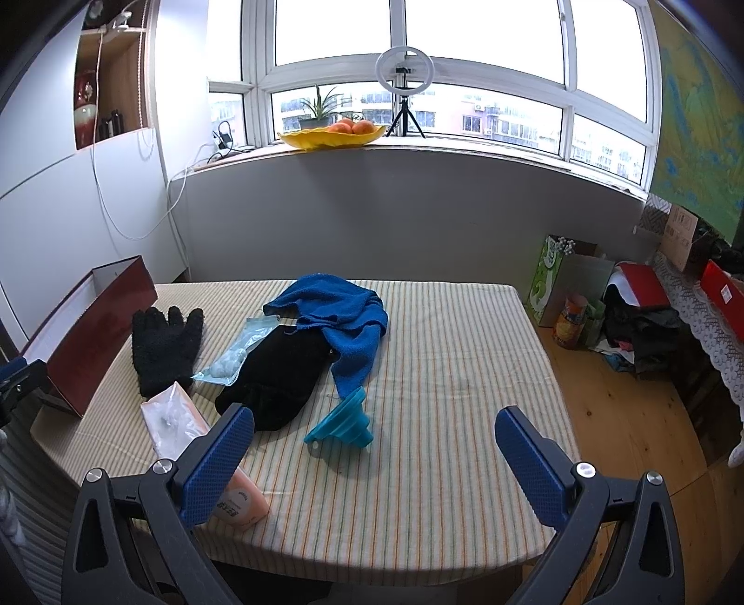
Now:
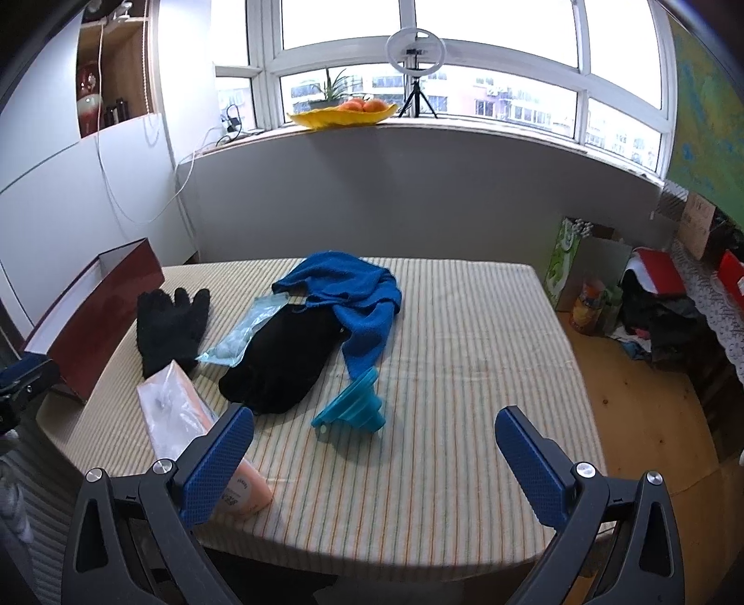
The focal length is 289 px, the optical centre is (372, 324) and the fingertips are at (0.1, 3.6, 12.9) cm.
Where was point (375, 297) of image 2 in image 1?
[363, 320]
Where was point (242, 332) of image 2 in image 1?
[236, 353]
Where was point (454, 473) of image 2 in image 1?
[438, 485]
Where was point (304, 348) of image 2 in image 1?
[296, 369]
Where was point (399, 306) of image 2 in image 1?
[385, 329]
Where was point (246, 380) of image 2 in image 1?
[241, 398]
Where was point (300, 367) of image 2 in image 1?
[292, 387]
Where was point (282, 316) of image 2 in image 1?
[274, 337]
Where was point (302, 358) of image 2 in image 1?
[294, 378]
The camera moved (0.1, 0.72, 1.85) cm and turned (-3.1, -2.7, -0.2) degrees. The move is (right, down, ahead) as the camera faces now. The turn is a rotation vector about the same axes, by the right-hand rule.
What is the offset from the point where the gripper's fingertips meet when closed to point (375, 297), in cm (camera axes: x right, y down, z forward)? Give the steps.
In image 1: (363, 320)
Lens distortion: small
Without the rotation = (363, 320) rotated by (3.1, 2.7, 0.2) degrees = (377, 304)
Parallax in y = 304 - 297 = 7 px, too small to triangulate
Depth: about 35.0 cm
Right of the camera = (x - centre x) * depth / focal length = (375 - 372) * 35.0 / 289 = 0.4 cm
Down from the camera = (y - centre y) * depth / focal length = (297 - 324) * 35.0 / 289 = -3.3 cm
From the fingertips = (right, down, depth) - fingertips = (0.4, -3.3, 35.0) - (0.1, 3.6, 12.9) = (0.3, -6.9, 22.1) cm
Between the fingers? no
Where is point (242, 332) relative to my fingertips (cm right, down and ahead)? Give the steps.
In image 1: (236, 353)
Lens distortion: too large to triangulate
Depth: about 30.7 cm
Right of the camera: about -15.0 cm
Down from the camera: about 0.9 cm
From the fingertips = (right, down, depth) - fingertips = (-15.0, 0.9, 30.7) - (0.1, 3.6, 12.9) = (-15.1, -2.7, 17.8) cm
Between the fingers? no
